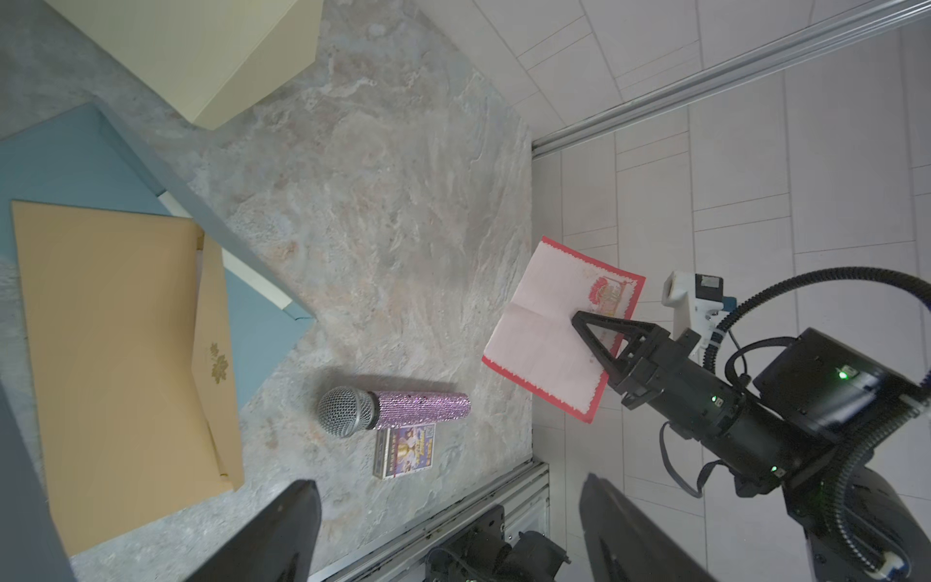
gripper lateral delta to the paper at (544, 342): Right: 11 cm.
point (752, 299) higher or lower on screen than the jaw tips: Higher.
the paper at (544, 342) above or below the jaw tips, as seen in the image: Above.
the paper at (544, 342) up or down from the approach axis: Down.
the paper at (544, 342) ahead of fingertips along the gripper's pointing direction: 26 cm.
